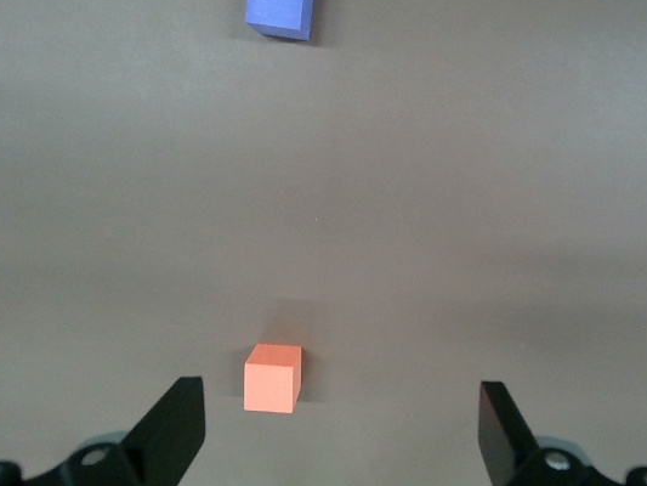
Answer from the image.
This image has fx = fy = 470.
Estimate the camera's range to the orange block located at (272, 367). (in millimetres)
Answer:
about 572 millimetres
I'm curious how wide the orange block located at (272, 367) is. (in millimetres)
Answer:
about 68 millimetres
